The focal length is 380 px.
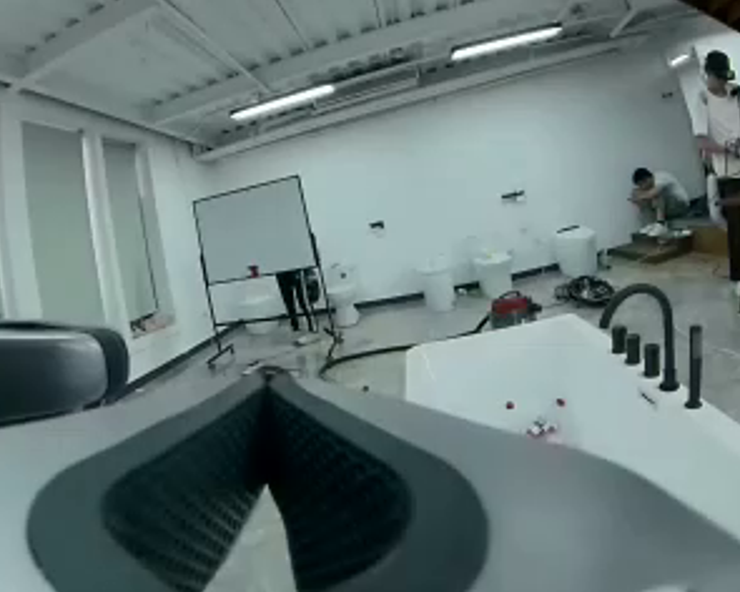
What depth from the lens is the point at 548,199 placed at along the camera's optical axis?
487.8cm

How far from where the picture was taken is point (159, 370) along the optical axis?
375.9 cm

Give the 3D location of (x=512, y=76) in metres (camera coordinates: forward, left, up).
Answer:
(4.532, -2.052, 2.777)

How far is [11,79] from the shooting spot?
1.685 metres

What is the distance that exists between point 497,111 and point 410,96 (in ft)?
4.117

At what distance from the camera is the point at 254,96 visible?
3.851m

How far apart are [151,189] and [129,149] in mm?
570

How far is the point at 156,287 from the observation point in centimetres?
404.2

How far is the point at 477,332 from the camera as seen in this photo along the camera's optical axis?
3154 millimetres

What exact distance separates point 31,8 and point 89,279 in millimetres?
2429

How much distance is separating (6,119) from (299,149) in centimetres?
371.5

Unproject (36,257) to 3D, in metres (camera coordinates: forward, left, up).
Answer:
(2.375, 2.681, 0.159)

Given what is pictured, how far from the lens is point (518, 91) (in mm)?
4582

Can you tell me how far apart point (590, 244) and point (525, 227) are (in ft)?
3.026

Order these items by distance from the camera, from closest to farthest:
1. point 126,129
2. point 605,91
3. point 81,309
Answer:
point 81,309 < point 126,129 < point 605,91

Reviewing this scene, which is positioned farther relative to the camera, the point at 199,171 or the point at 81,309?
the point at 199,171

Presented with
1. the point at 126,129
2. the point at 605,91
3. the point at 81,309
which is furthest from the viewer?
the point at 605,91

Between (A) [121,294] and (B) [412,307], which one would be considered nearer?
(A) [121,294]

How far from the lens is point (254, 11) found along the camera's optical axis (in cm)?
229.2

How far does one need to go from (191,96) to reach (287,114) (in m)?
1.497

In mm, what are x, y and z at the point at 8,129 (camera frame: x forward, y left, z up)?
(1923, 2806, 1154)

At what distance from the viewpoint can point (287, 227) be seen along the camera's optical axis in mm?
3651
